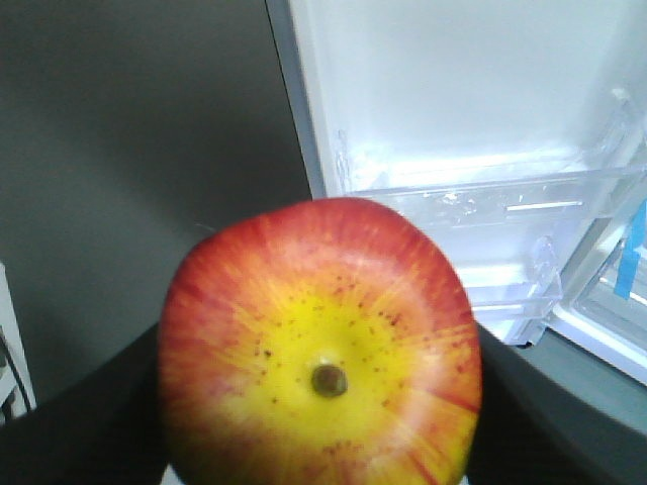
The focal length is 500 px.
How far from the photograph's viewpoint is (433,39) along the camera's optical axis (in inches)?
15.74

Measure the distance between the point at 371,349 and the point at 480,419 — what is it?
19 mm

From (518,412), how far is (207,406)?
48mm

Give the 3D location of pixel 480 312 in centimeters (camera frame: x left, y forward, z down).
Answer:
(-23.8, 78.7, 13.4)

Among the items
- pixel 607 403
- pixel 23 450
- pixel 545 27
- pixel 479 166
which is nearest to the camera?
pixel 23 450

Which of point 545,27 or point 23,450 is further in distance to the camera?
point 545,27

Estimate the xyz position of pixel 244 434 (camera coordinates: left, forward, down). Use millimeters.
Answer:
(13, 79, 32)

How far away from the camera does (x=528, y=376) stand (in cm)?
9.0

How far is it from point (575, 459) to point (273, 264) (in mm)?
55

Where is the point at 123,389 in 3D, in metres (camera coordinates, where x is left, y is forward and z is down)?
(0.034, 0.084, 0.027)

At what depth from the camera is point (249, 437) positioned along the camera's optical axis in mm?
79

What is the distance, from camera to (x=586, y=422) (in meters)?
0.077

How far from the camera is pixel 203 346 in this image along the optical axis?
0.081 metres

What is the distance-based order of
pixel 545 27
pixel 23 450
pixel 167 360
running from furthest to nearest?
pixel 545 27 > pixel 167 360 > pixel 23 450

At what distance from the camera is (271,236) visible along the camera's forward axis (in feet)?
0.316

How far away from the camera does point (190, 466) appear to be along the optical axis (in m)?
0.062

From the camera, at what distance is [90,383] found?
8.6 centimetres

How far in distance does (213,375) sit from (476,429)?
1.59 inches

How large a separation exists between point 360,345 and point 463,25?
0.362 metres

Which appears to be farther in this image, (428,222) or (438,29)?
(428,222)

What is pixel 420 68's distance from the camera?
0.421 m

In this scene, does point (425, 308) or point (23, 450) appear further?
point (425, 308)

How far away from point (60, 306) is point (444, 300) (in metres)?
1.110
